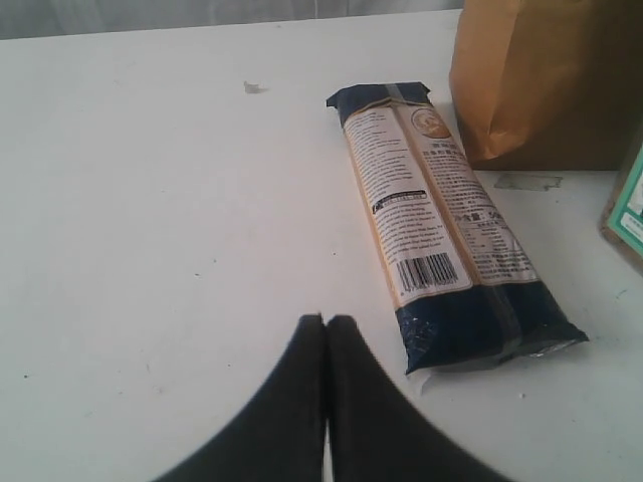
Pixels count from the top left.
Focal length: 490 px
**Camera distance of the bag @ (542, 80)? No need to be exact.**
33 centimeters.

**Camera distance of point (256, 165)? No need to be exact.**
41 centimeters.

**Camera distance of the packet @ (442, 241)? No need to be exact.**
30 centimeters.

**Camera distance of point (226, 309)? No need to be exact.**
30 centimeters.

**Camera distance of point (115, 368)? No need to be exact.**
27 centimeters.

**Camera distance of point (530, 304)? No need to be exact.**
27 centimeters.

